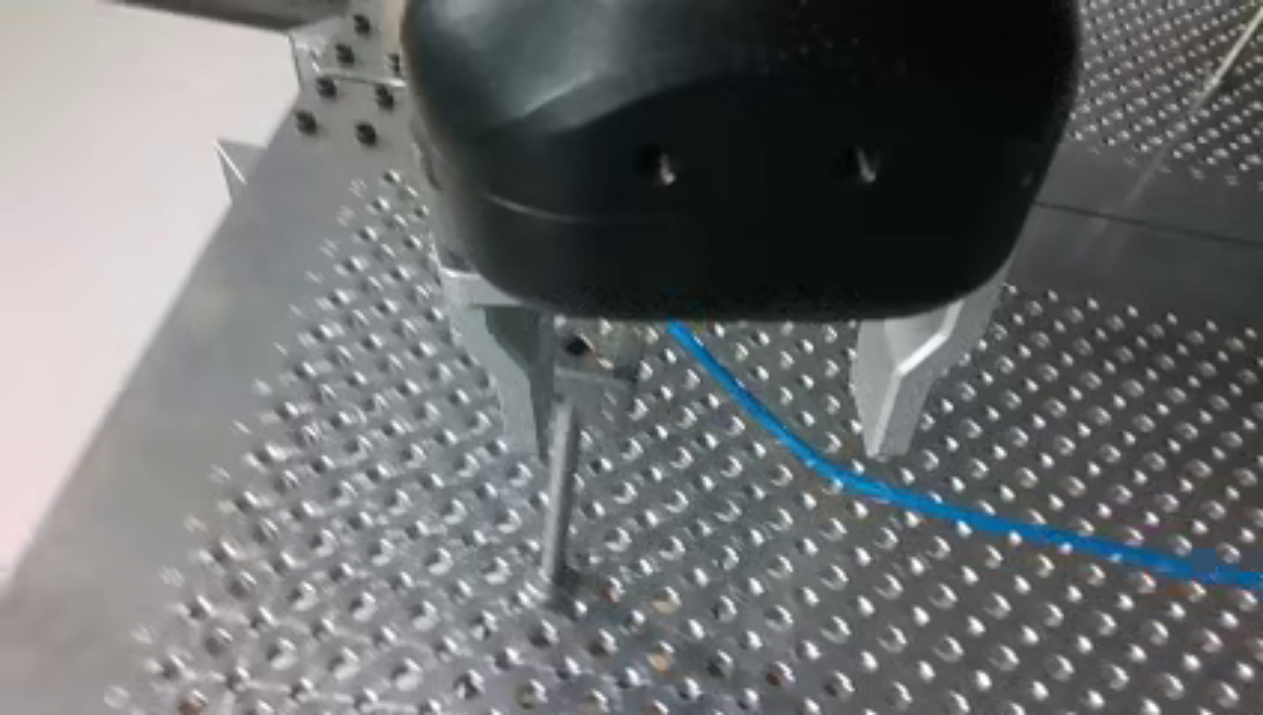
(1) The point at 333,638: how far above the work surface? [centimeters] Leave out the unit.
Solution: 0.0
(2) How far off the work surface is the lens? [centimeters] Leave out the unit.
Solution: 29.3
